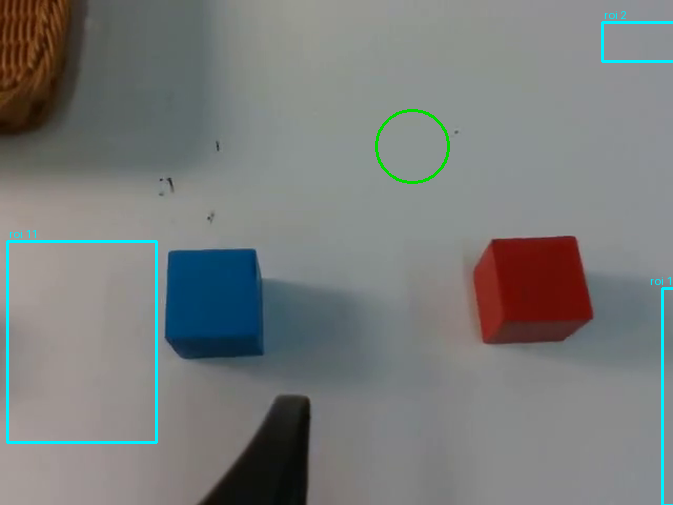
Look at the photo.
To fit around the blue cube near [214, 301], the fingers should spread 5.1 cm.
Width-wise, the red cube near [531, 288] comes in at 6.7 cm.
